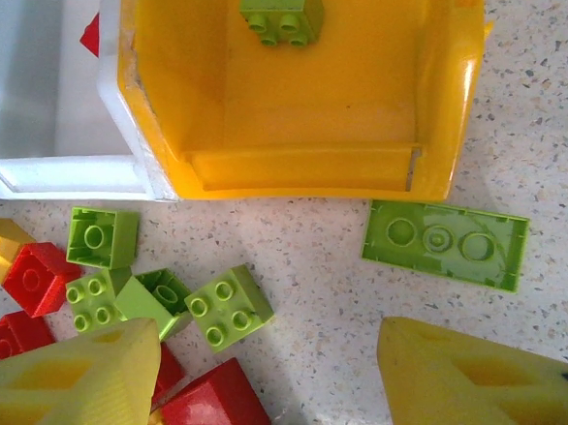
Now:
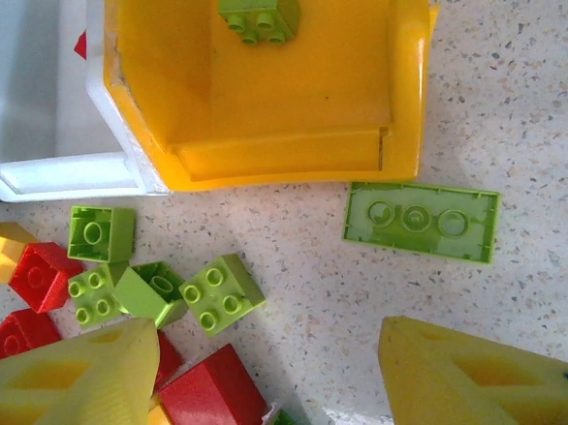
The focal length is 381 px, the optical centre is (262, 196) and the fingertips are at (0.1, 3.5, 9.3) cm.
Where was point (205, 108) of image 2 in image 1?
[219, 112]
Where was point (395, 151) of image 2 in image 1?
[427, 173]
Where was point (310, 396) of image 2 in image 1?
[318, 416]
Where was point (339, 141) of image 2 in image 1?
[367, 159]
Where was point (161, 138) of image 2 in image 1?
[175, 145]
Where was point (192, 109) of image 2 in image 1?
[205, 113]
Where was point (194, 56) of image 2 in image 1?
[210, 56]
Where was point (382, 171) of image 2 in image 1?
[410, 192]
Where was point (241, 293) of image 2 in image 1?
[251, 309]
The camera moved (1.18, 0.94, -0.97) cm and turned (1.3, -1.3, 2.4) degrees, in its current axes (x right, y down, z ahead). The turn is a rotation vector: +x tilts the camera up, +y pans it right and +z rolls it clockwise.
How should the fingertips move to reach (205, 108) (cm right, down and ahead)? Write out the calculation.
Match in image 1: (219, 112)
Lens distortion: small
Without the rotation = (219, 112) rotated by (-1.3, 1.3, -2.4) degrees = (225, 123)
Disparity in x = 225 - 205 = 20 px
Pixels from centre = 225 - 262 = -37 px
Depth = (focal length * move right - pixels from centre * move ahead) / disparity = (381 * 1.18 - (-37) * (-0.97)) / 20 = (449.58 - 35.89) / 20 = 413.69 / 20 = 20.7 cm
Right of the camera = (x - centre x) * depth / focal length = (205 - 262) * 20.7 / 381 = -3.1 cm
Down from the camera = (y - centre y) * depth / focal length = (108 - 196) * 20.7 / 381 = -4.8 cm
From the fingertips = (right, down, depth) - fingertips = (-3.1, -4.8, 20.7) - (0.1, 3.5, 9.3) = (-3.2, -8.3, 11.4) cm
Between the fingers? no
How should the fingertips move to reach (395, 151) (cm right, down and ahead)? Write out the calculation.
Match in image 1: (427, 173)
Lens distortion: small
Without the rotation = (427, 173) rotated by (-1.3, 1.3, -2.4) degrees = (436, 174)
Disparity in x = 436 - 395 = 41 px
Pixels from centre = 436 - 262 = 174 px
Depth = (focal length * move right - pixels from centre * move ahead) / disparity = (381 * 1.18 - 174 * (-0.97)) / 41 = (449.58 - (-168.78)) / 41 = 618.36 / 41 = 15.1 cm
Right of the camera = (x - centre x) * depth / focal length = (395 - 262) * 15.1 / 381 = 5.3 cm
Down from the camera = (y - centre y) * depth / focal length = (151 - 196) * 15.1 / 381 = -1.8 cm
From the fingertips = (right, down, depth) - fingertips = (5.3, -1.8, 15.1) - (0.1, 3.5, 9.3) = (5.2, -5.3, 5.8) cm
Between the fingers? no
